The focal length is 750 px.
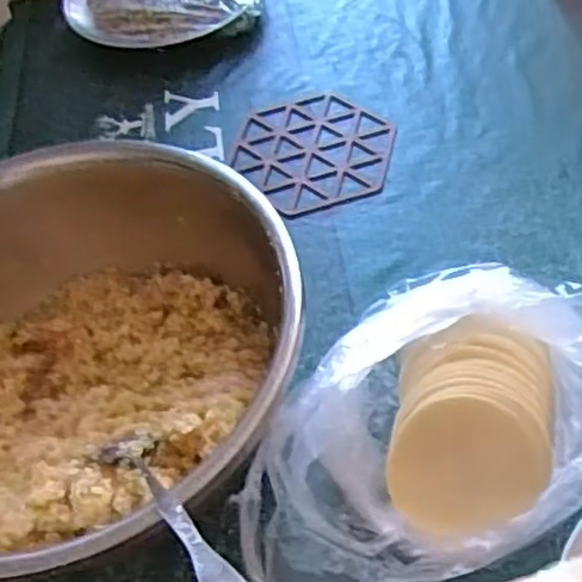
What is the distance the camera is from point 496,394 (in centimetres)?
39.0

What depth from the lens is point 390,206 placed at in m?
0.55

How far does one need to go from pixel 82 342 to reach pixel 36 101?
29.4 cm

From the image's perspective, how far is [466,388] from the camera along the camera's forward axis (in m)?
0.39

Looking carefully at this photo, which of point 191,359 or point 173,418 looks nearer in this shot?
point 173,418

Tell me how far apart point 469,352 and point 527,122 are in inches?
10.57

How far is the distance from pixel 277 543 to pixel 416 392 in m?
0.11

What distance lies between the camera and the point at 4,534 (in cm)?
35.6

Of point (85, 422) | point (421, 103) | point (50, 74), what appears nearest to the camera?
point (85, 422)

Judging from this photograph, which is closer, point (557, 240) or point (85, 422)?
point (85, 422)

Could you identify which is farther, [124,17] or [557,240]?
[124,17]

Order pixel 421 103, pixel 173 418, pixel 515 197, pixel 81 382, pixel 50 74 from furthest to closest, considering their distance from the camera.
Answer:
pixel 50 74 > pixel 421 103 > pixel 515 197 > pixel 81 382 > pixel 173 418

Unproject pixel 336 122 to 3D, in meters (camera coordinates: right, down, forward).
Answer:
(0.038, -0.139, 0.618)

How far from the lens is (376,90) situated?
63.7 cm

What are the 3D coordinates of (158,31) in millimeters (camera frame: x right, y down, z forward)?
(-122, -239, 699)

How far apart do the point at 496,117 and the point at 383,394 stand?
274mm

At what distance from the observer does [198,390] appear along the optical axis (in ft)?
1.39

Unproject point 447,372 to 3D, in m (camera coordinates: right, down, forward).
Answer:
(0.084, 0.044, 0.400)

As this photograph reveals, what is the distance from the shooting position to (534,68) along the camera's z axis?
2.059 ft

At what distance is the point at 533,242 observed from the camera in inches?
20.21

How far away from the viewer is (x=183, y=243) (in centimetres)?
51.5

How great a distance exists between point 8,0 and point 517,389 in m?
0.66

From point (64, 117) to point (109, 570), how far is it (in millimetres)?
404
